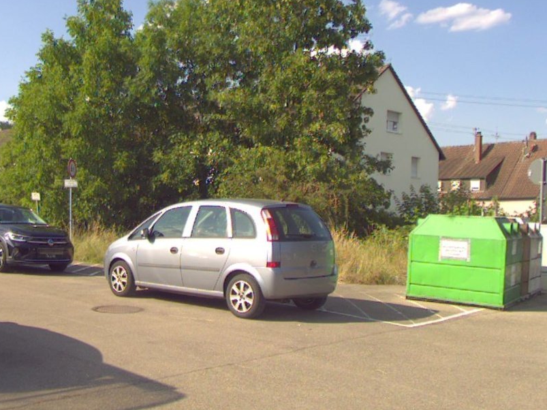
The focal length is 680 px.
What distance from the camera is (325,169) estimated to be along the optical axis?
24557mm

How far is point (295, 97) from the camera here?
88.8ft

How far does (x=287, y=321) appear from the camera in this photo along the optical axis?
359 inches

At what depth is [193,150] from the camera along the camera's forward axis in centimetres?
2649

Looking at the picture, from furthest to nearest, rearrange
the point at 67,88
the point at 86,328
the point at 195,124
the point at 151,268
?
the point at 195,124 → the point at 67,88 → the point at 151,268 → the point at 86,328

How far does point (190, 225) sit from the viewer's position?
10041mm

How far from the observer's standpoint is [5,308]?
887 centimetres

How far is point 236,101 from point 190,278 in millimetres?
15404

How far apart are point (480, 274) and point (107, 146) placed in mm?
18154

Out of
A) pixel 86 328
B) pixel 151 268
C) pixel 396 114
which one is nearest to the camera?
pixel 86 328

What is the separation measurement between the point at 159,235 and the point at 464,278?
515 centimetres

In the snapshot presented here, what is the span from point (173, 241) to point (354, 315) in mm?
2777

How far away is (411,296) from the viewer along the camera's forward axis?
12.5 m

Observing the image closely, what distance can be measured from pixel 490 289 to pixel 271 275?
14.8 feet

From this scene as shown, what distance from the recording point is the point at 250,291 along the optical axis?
931cm

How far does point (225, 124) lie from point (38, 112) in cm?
810

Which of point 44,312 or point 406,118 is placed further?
point 406,118

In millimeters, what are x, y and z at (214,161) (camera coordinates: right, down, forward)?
(-2325, -1631, 26568)

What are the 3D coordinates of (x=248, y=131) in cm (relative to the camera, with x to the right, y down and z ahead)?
(-98, -263, 2581)

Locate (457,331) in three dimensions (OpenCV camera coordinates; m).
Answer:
(2.22, 1.53, 9.19)

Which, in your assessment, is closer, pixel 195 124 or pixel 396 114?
pixel 195 124

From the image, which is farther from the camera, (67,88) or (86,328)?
(67,88)

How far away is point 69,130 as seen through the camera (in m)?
27.2
